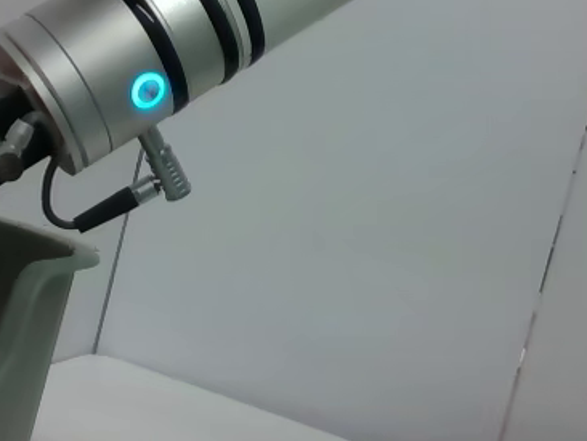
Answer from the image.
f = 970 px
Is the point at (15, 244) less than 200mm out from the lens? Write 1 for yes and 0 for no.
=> 0
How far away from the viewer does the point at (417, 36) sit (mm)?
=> Approx. 891mm.
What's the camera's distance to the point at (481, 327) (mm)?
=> Approx. 889mm.
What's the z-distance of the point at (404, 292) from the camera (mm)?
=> Approx. 901mm.
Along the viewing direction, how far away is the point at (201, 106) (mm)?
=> Approx. 933mm.
